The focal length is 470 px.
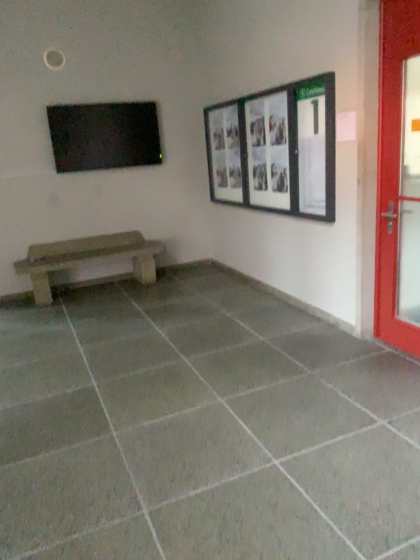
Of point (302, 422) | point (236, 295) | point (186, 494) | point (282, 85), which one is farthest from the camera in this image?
point (236, 295)

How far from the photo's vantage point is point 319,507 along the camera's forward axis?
205 centimetres

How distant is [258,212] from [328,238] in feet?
3.75

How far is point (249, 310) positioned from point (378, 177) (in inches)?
69.6

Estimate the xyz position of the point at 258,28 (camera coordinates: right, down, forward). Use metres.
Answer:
(0.45, -2.26, 4.29)

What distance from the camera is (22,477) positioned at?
7.90ft

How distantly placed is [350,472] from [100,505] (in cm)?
119

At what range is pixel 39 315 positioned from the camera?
4.86 m

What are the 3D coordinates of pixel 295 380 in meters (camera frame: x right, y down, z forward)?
(0.58, 0.72, 3.13)

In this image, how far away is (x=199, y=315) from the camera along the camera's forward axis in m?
4.48

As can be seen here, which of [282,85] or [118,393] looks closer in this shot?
[118,393]

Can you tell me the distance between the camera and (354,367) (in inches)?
128

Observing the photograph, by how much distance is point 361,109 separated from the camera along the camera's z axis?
3.24 meters

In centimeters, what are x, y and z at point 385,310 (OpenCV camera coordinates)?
(132, 28, 350)

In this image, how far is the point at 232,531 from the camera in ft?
6.39

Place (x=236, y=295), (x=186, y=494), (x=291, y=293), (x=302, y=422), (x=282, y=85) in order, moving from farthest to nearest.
(x=236, y=295)
(x=291, y=293)
(x=282, y=85)
(x=302, y=422)
(x=186, y=494)

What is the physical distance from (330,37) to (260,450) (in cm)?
290

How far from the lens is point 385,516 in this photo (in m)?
1.97

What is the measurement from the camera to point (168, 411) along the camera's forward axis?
290 centimetres

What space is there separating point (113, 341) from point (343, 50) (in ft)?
9.54

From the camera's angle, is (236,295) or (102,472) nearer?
(102,472)

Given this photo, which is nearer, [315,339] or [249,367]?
[249,367]

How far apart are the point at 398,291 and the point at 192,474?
6.55ft
